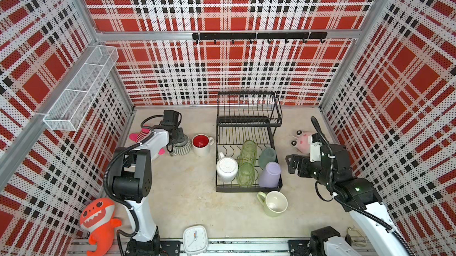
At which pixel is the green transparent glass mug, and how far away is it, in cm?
(245, 175), 84.8 cm
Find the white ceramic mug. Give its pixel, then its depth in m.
(227, 168), 0.853 m
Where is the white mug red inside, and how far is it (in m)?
(201, 143), 1.034 m
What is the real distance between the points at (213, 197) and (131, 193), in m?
0.444
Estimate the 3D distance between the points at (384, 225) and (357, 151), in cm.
63.3
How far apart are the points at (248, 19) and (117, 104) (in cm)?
82.2
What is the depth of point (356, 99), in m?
0.981
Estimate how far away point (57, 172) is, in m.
0.709
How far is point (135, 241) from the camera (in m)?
0.641
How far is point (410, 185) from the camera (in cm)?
70.7
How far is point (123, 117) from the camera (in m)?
1.209
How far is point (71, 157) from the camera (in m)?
0.781
